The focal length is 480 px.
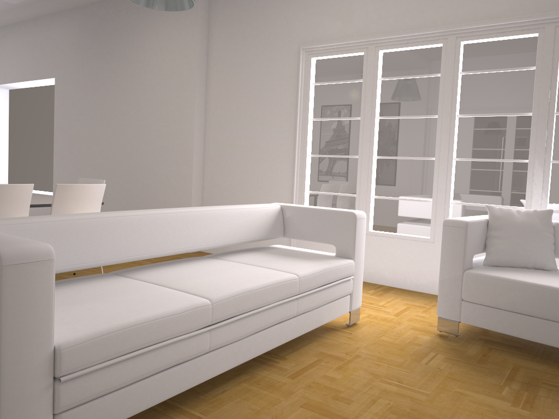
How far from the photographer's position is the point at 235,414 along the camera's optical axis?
7.29 ft

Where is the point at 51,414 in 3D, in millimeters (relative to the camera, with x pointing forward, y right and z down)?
(1636, -770, 729)

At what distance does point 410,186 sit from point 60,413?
12.6 feet

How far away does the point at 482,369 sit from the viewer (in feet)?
9.45

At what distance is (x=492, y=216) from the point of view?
356cm

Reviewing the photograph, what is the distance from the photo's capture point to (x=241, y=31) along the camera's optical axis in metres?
5.90

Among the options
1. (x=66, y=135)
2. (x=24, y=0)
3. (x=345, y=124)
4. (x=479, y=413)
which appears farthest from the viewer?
(x=66, y=135)

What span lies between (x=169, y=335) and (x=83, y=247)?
2.27 feet

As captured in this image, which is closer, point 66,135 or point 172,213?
point 172,213

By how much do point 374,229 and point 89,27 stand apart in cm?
540

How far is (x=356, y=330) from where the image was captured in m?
3.48

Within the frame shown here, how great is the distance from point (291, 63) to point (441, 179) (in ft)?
7.07

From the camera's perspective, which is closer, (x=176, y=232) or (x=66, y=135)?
(x=176, y=232)

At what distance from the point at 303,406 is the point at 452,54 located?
3513 mm

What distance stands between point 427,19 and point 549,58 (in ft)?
3.79

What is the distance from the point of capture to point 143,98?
22.0 ft

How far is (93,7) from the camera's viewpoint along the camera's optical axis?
7.28 metres

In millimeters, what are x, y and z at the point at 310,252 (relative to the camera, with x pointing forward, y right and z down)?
(3651, 233, 400)

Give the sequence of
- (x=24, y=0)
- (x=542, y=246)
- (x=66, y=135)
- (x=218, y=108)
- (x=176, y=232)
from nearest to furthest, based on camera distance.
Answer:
(x=176, y=232) < (x=542, y=246) < (x=218, y=108) < (x=24, y=0) < (x=66, y=135)

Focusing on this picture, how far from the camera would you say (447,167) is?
4.54 metres

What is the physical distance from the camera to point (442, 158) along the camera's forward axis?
4556 mm

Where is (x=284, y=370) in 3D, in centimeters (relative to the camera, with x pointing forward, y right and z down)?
(273, 3, 97)

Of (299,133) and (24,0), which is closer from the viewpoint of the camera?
(299,133)
